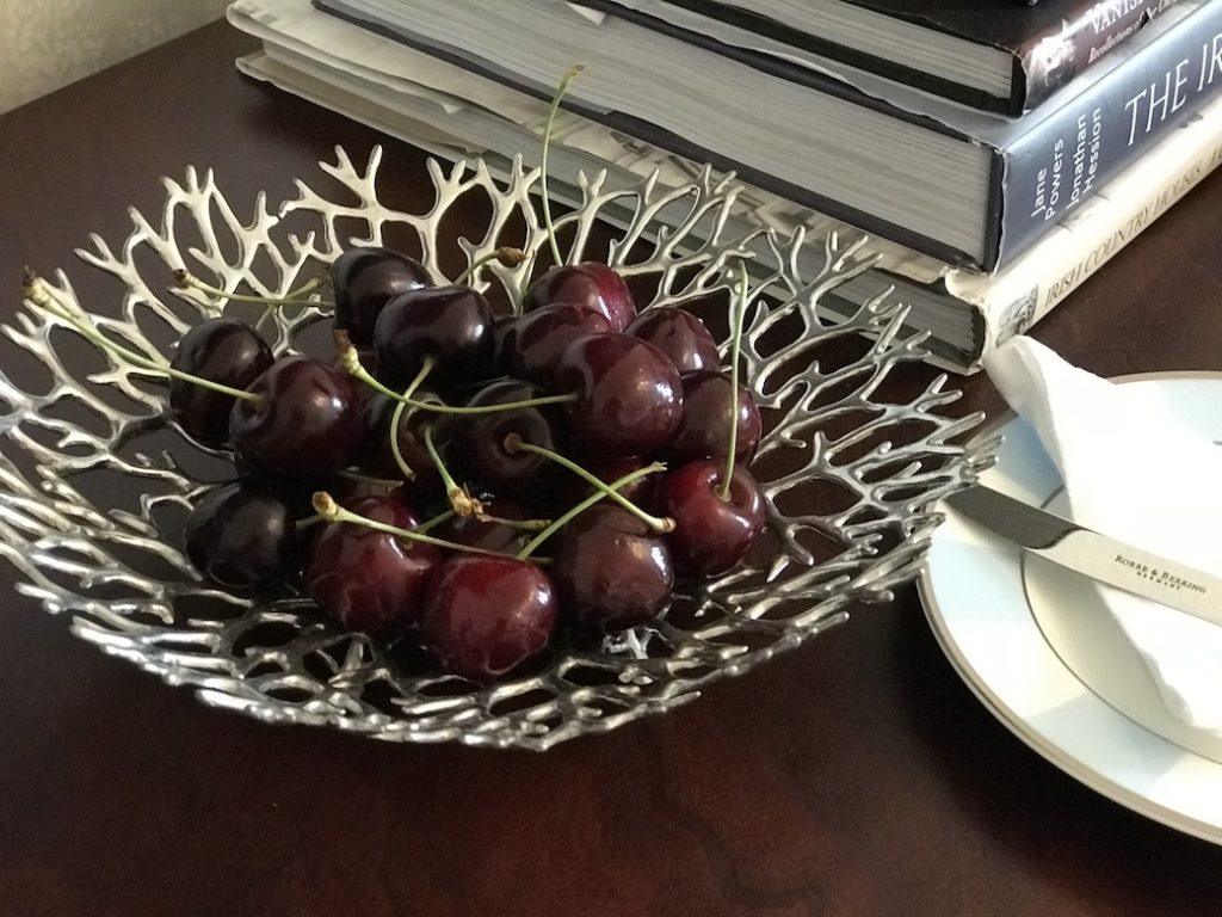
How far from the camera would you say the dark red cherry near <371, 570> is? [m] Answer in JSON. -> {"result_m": 0.352}
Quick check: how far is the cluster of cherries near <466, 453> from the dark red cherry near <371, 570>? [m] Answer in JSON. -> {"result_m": 0.036}
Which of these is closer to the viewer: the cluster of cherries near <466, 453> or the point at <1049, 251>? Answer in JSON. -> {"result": "cluster of cherries near <466, 453>"}
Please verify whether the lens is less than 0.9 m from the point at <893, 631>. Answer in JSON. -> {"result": true}
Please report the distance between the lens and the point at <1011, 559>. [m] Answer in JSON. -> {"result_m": 0.393}
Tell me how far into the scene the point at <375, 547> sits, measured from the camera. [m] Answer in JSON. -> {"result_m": 0.354}
